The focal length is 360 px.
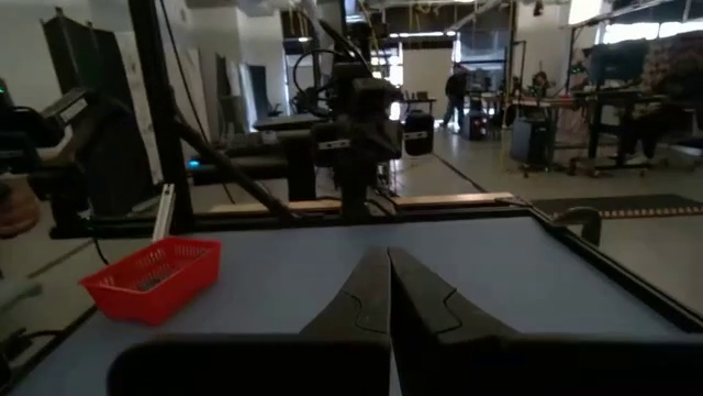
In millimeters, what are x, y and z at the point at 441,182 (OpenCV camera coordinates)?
(848, -183, 3510)

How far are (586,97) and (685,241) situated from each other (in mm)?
2269

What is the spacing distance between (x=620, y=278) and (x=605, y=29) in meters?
5.406

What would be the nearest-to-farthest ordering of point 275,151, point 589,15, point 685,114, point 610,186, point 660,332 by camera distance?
point 660,332 → point 275,151 → point 610,186 → point 685,114 → point 589,15

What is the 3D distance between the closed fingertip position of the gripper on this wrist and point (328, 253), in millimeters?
516

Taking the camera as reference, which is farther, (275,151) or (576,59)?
(576,59)

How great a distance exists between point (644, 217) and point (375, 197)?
3004 mm

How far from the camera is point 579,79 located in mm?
4490

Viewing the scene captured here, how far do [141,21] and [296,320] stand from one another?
59.6cm

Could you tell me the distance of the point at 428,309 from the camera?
2.67 inches

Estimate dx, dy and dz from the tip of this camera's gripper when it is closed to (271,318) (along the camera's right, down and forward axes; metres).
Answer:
(-0.115, 0.130, 0.343)

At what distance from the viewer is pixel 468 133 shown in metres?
5.178

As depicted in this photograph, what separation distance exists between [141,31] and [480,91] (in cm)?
485.0

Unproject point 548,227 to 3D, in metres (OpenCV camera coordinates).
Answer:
(0.362, 0.049, 0.664)

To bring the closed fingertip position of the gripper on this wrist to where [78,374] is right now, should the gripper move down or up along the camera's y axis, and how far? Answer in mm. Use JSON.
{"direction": "down", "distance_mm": 165}

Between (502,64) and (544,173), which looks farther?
(502,64)

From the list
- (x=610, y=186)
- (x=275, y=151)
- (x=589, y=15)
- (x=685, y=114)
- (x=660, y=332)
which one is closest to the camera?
(x=660, y=332)

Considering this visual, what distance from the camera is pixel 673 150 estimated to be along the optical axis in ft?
13.366

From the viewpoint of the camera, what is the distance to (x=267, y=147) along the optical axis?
119.6 cm

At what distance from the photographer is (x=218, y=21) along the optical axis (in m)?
4.262

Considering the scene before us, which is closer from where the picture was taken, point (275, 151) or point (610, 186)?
point (275, 151)

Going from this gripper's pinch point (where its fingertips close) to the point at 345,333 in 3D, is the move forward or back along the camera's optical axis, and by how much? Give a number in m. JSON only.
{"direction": "back", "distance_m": 0.051}

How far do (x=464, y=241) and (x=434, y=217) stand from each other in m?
0.114

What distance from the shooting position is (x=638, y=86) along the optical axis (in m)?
3.870

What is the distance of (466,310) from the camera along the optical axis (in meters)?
0.067

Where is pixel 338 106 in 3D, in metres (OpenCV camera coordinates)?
(-0.025, -0.150, 0.569)

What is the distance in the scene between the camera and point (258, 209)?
821 millimetres
